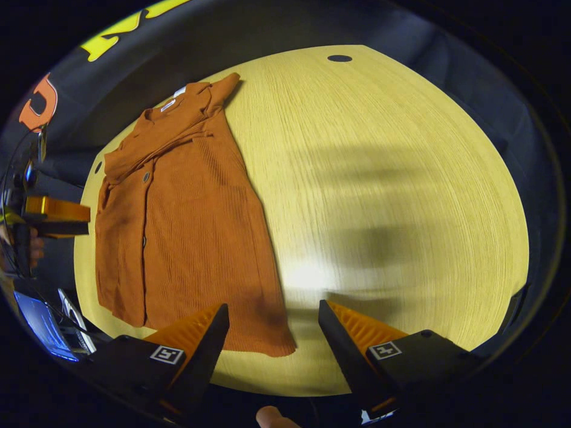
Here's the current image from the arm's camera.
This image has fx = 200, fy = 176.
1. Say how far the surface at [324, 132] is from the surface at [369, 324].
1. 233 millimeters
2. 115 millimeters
1.
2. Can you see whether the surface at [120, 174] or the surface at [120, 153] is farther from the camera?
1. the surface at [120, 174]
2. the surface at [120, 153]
2.
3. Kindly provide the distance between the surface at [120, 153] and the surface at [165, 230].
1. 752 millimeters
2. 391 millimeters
2.
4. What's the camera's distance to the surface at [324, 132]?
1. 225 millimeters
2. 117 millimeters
1.
